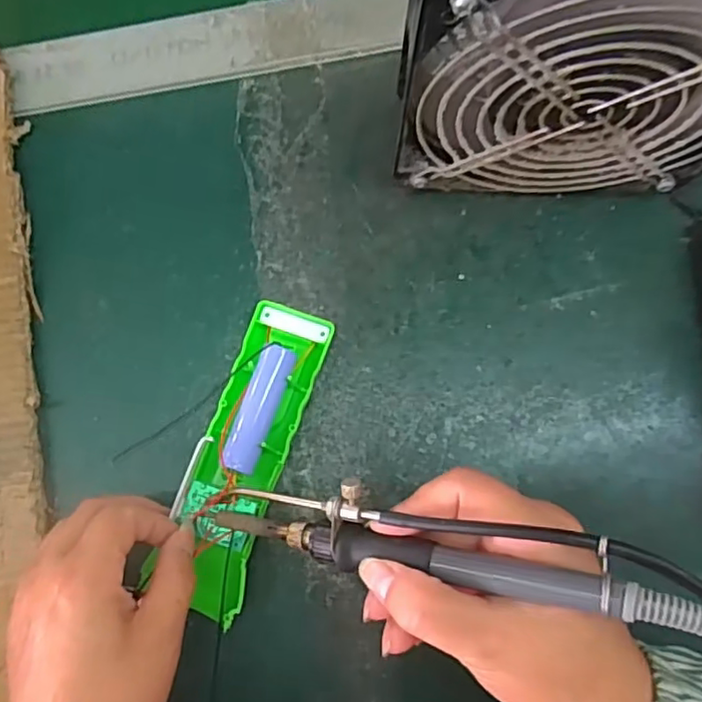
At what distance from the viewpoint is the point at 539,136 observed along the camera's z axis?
292 mm

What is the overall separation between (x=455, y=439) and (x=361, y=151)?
0.165 meters

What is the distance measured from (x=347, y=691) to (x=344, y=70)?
13.19 inches

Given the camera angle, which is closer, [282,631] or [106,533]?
[106,533]

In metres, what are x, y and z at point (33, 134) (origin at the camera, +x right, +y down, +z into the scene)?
(-0.183, -0.123, 0.354)

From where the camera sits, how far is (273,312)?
12.81 inches

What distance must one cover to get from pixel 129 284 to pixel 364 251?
0.132 m

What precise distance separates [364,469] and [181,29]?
0.269 meters

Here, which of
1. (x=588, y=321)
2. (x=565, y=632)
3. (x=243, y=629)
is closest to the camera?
(x=565, y=632)

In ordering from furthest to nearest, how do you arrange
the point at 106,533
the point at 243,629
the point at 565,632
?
the point at 243,629, the point at 106,533, the point at 565,632

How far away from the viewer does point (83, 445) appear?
1.053 feet

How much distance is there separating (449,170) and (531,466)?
0.154m

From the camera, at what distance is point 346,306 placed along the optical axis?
0.340 m

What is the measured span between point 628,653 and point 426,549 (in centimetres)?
8.1

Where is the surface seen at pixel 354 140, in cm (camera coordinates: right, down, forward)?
(-0.1, -11.3, 35.6)

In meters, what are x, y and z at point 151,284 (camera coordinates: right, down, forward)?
(-0.114, -0.036, 0.344)

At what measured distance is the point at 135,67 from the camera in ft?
1.189

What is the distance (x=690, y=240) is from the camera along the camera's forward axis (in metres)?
0.346

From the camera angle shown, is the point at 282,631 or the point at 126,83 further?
the point at 126,83

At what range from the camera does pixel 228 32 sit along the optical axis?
14.49 inches

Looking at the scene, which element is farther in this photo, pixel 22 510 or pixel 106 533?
pixel 22 510

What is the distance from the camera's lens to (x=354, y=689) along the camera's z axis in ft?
0.990

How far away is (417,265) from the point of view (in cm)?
34.4
